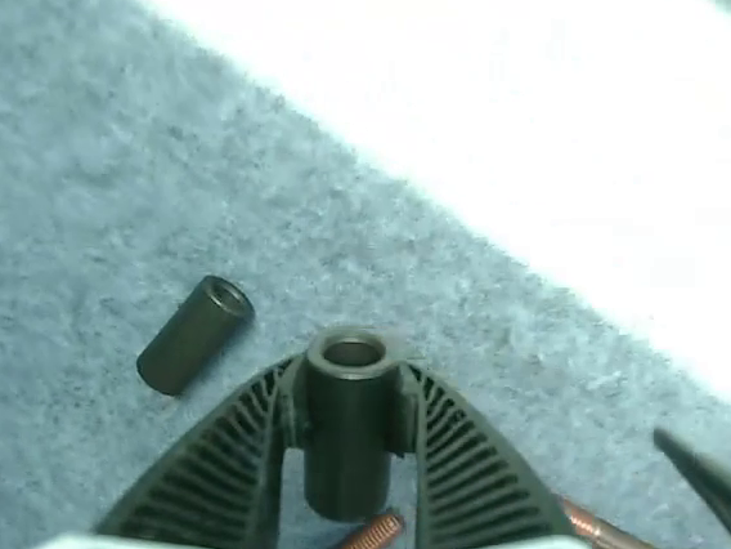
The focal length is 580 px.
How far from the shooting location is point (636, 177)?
163 mm

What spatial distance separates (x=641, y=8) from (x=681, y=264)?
0.072m

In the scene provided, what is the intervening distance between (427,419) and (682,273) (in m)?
0.105

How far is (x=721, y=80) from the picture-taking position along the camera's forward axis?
0.509 feet

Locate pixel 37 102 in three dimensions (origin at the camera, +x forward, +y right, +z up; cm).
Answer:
(16.9, -9.4, 4.9)

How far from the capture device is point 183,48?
163mm

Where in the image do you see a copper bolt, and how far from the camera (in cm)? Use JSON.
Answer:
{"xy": [359, 544], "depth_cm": 19.0}

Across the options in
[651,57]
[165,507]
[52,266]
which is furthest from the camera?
[52,266]

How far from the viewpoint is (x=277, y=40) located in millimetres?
161

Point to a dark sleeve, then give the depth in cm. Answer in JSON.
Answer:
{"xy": [346, 429], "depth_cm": 11.8}

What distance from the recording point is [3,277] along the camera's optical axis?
183 mm

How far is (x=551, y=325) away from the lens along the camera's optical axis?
17.5 cm

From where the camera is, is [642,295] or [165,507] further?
[642,295]

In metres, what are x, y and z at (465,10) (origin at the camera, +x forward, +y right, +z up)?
(0.155, 0.027, 0.071)

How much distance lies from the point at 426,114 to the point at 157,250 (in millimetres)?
90

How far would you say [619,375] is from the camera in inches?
6.96

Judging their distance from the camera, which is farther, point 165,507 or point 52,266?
point 52,266

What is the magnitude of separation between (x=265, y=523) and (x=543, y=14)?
0.141m

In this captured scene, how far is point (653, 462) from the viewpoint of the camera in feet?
0.600
